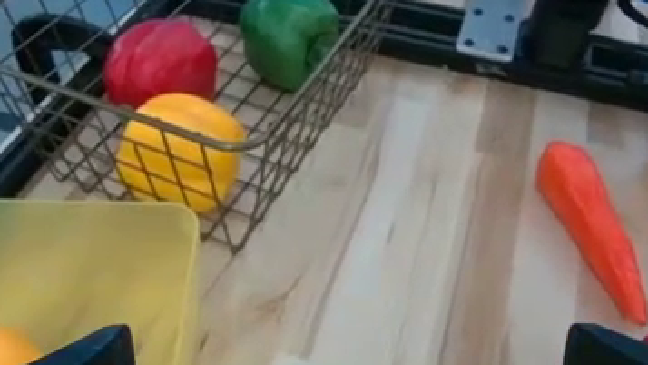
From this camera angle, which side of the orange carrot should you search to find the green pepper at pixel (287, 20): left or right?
left
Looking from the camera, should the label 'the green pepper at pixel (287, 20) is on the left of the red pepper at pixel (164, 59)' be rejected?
yes
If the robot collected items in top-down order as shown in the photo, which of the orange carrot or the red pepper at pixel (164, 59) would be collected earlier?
the red pepper
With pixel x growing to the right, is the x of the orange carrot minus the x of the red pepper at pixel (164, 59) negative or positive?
positive
